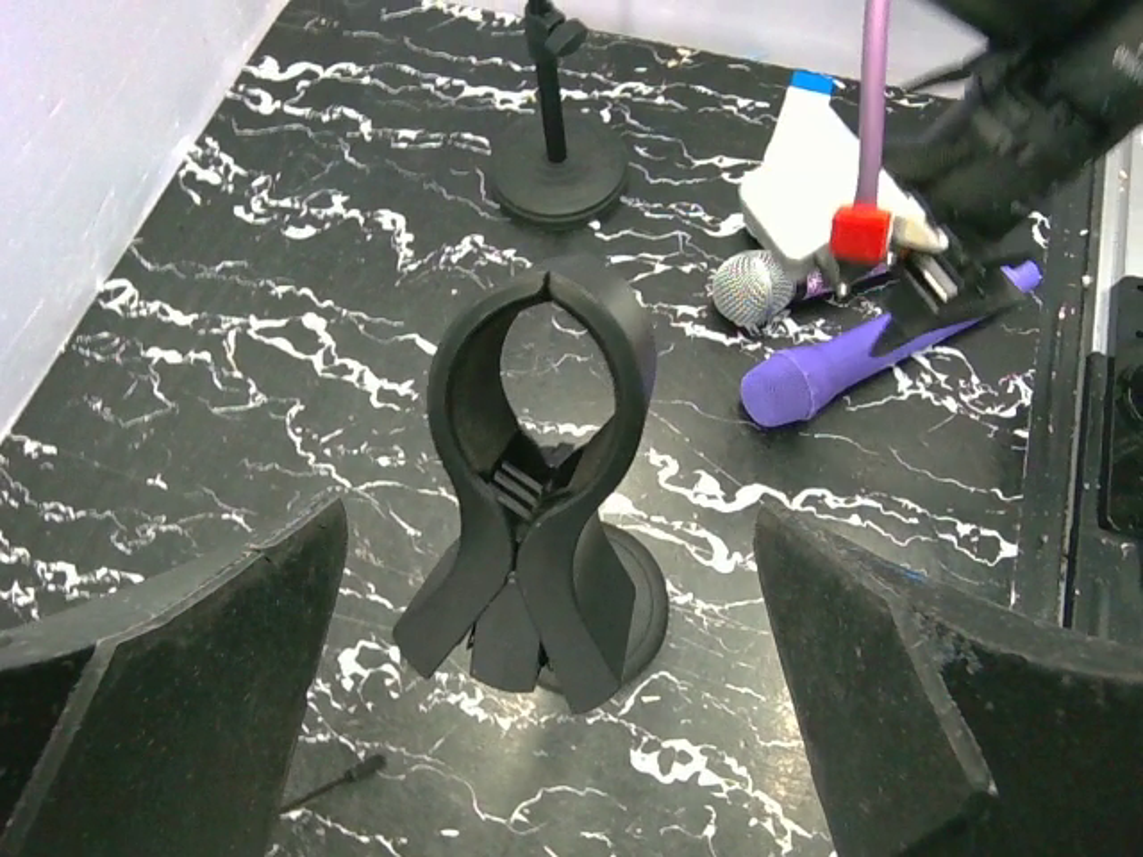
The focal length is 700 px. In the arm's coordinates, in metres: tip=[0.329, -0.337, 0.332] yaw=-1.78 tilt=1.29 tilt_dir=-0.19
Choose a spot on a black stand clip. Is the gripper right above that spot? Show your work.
Black stand clip: pixel (554, 593)
Spot straight below the gripper: (549, 519)
Error right in the image: about 0.001 m
Error up in the image: about -0.014 m
Image right, in the arm's axes = (cos(yaw), sin(yaw)) = (cos(-1.78), sin(-1.78)) = (-0.208, -0.978)
Image up, in the arm's axes = (-sin(yaw), cos(yaw)) = (0.978, -0.208)
Move = error right * image right + error up * image up = 0.001 * (-0.208, -0.978) + (-0.014) * (0.978, -0.208) = (-0.014, 0.002) m
New position = tip + move = (0.329, -0.337) + (-0.014, 0.002) = (0.315, -0.335) m
Length of the move = sqrt((-0.014)^2 + 0.002^2) = 0.014 m
Lined up (within 0.02 m)? 0.014 < 0.02, so yes
